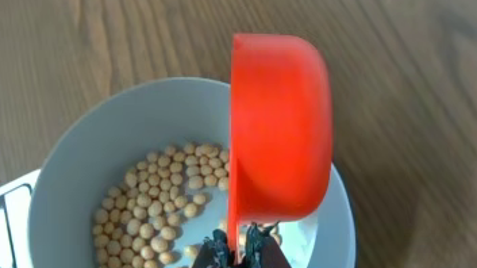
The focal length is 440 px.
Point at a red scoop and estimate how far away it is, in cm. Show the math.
Location: (279, 127)
Endpoints: (230, 142), (331, 142)
Size in pixels = 331 − 230 = 101 px
Real size ≈ 2.6 cm
Distance = focal length × real size ÷ size in pixels = 440 × 2.6 ÷ 101 = 11.3 cm
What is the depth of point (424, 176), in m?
0.26
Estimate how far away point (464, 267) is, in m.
0.23
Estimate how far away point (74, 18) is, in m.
0.35
